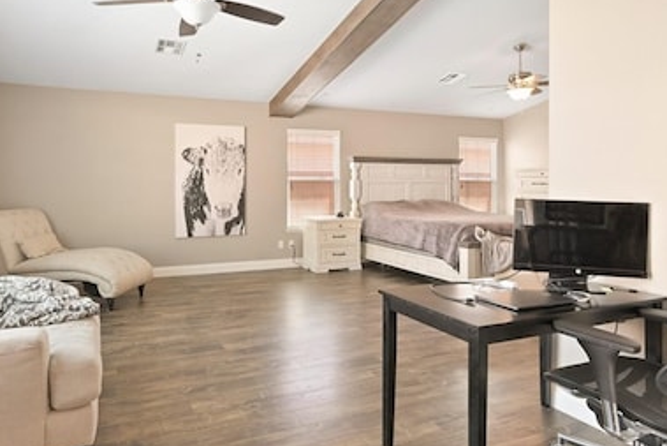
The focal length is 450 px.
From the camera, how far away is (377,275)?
624 cm

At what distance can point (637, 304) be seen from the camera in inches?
89.6

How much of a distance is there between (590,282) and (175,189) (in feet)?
15.2

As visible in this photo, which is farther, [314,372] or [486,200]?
[486,200]

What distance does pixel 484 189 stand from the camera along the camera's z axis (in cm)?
843

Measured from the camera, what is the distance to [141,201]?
5487 millimetres

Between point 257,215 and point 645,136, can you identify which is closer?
point 645,136

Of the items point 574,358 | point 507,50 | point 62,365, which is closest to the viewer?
point 62,365

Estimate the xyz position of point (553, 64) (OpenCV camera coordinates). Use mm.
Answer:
(1263, -945, 2816)

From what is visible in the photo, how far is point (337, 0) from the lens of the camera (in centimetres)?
396

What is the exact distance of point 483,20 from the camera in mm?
4716

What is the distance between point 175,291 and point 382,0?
3.62m

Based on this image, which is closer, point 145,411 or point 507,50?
point 145,411

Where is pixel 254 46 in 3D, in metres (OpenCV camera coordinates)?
(-0.84, -1.85, 4.53)

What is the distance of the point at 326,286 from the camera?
551 centimetres

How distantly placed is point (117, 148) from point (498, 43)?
4679mm

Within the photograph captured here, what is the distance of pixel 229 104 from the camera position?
5921 millimetres

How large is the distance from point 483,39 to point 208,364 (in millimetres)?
4406

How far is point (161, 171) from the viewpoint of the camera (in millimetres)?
5567

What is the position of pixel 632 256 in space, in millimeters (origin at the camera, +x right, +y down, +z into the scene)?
(1338, 135, 2332)

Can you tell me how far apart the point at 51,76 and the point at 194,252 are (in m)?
2.74

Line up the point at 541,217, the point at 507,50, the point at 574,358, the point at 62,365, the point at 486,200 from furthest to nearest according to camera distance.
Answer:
the point at 486,200 > the point at 507,50 > the point at 574,358 > the point at 541,217 > the point at 62,365

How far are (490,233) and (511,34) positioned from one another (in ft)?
7.13
